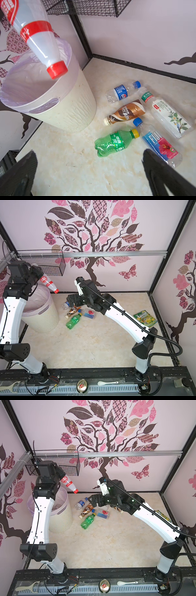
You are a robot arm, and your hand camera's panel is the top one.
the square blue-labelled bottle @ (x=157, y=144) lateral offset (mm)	right: 216
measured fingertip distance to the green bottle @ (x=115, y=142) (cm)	31.7
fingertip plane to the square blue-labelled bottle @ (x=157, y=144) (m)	0.173
